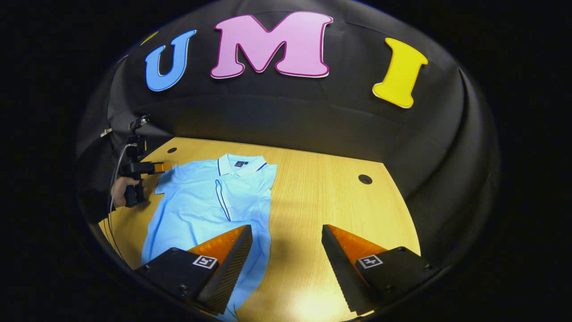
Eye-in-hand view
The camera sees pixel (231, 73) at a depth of 32.7 centimetres.
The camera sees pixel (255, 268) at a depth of 19.3 centimetres.
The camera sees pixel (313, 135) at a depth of 50.5 centimetres.
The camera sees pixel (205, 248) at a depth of 8.2 centimetres.
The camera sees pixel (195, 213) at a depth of 29.3 centimetres.
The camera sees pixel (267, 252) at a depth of 22.8 centimetres.
